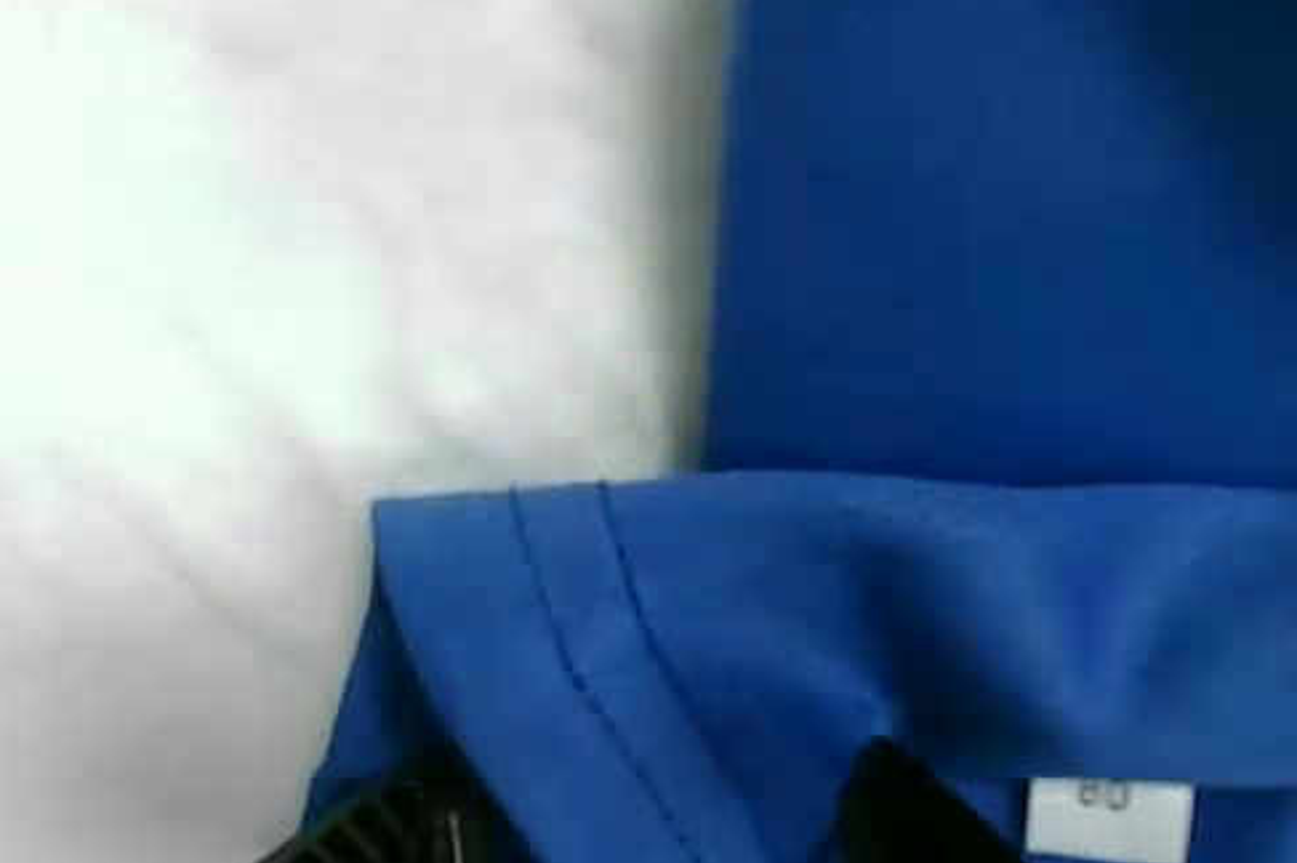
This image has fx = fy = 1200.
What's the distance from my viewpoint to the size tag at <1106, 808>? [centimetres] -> 12.5 centimetres
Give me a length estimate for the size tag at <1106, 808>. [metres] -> 0.018 metres
